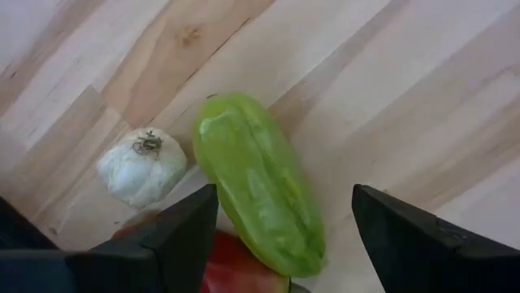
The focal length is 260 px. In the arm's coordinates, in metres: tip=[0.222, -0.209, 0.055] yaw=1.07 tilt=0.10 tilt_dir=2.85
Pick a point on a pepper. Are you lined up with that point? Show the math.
Pepper: at (242, 150)
Going straight down, the gripper lands at: (283, 174)
Error right in the picture ≈ -0.021 m
Error up in the picture ≈ 0.013 m
Picture right, in the arm's axes = (cos(yaw), sin(yaw)) = (cos(1.07), sin(1.07)) = (0.480, 0.877)
Picture up, in the arm's axes = (-sin(yaw), cos(yaw)) = (-0.877, 0.480)
Move = error right × picture right + error up × picture up = -0.021 × (0.480, 0.877) + 0.013 × (-0.877, 0.480) = (-0.021, -0.012) m
Goal = tip + move = (0.222, -0.209) + (-0.021, -0.012) = (0.201, -0.221) m
Length of the move = √((-0.021)² + (-0.012)²) = 0.024 m
Lined up (within 0.02 m)? 0.024 ≥ 0.02, so no
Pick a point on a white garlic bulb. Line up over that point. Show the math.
White garlic bulb: at (141, 167)
Going straight down, the gripper lands at: (283, 174)
Error right in the picture ≈ -0.073 m
Error up in the picture ≈ 0.004 m
Picture right, in the arm's axes = (cos(yaw), sin(yaw)) = (cos(1.07), sin(1.07)) = (0.480, 0.877)
Picture up, in the arm's axes = (-sin(yaw), cos(yaw)) = (-0.877, 0.480)
Move = error right × picture right + error up × picture up = -0.073 × (0.480, 0.877) + 0.004 × (-0.877, 0.480) = (-0.039, -0.062) m
Goal = tip + move = (0.222, -0.209) + (-0.039, -0.062) = (0.183, -0.271) m
Length of the move = √((-0.039)² + (-0.062)²) = 0.073 m
Lined up before the move (within 0.02 m)? 0.073 ≥ 0.02, so no
